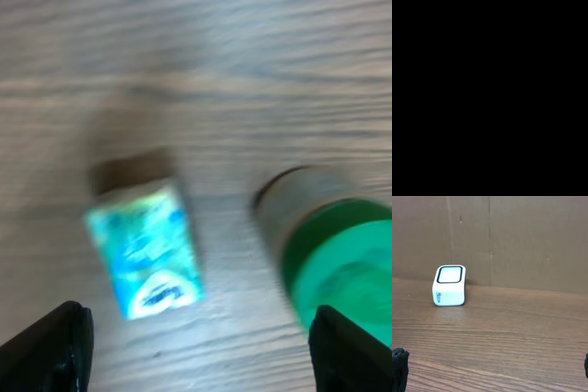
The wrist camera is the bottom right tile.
Determine whether the scanner at (449, 286) is wider than 0.2 m. True or false?
False.

camera to the scanner at (449, 286) distance pls
0.500 m.

